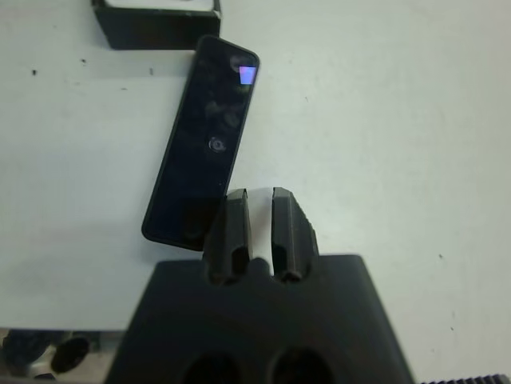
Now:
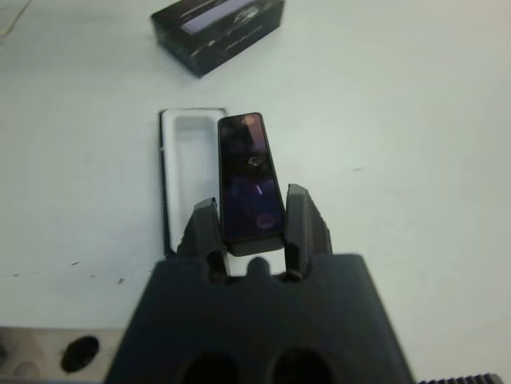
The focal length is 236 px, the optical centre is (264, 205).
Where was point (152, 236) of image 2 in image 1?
[83, 18]
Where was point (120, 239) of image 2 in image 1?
[35, 19]
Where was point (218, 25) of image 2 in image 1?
out of view
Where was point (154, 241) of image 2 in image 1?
[87, 24]
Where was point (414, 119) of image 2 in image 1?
out of view
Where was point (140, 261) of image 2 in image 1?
[66, 50]
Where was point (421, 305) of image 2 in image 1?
[438, 149]
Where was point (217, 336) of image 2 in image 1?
on the gripper
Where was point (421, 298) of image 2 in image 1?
[438, 142]
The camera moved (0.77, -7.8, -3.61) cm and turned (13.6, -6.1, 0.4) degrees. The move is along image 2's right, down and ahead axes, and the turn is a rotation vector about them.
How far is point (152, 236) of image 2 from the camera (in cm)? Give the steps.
Match in image 1: (83, 18)
Lens distortion: too large to triangulate
Depth by eye ≈ 16.4 cm
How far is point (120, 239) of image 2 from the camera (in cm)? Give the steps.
Match in image 1: (35, 19)
Lens distortion: too large to triangulate
Depth by eye ≈ 16.0 cm
